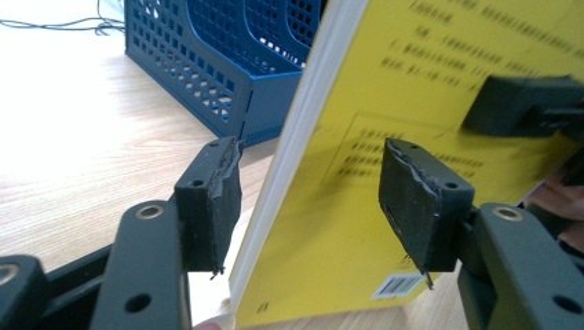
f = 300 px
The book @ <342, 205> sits 13.8 cm from the camera.
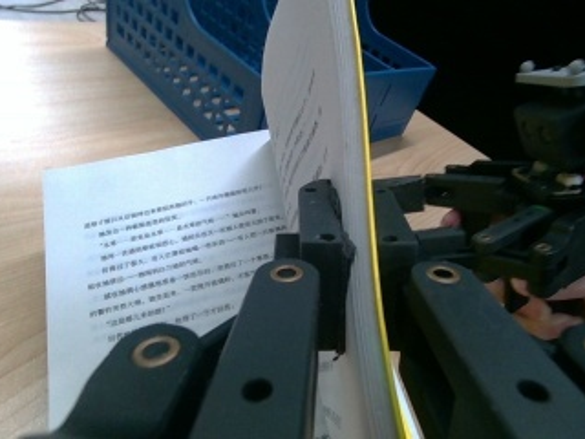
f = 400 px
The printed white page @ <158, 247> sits 20.9 cm from the camera.
